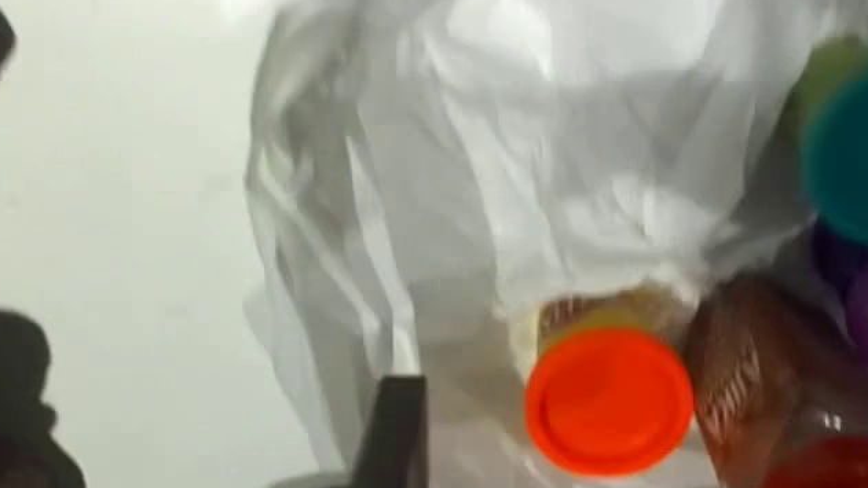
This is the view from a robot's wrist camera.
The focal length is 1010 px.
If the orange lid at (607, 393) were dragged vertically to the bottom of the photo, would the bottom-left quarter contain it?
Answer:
no
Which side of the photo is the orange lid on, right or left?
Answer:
right
